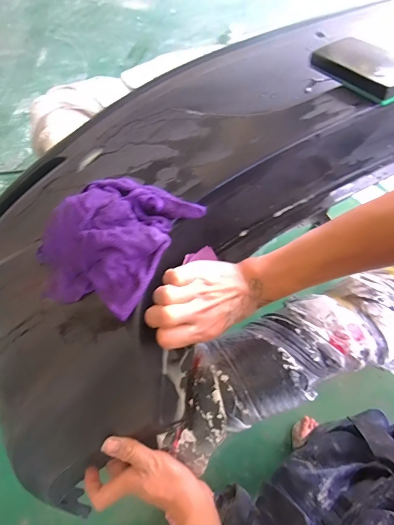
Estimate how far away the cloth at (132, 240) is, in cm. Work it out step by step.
Opposite edges: (151, 185), (64, 303)
Actual size ≈ 16.5 cm
Size in the image = √((151 - 64)² + (303 - 185)²) = 147 px
Focal length ≈ 320 px
Distance from the camera = focal length · actual size / size in the image = 320 · 16.5 / 147 = 35.9 cm
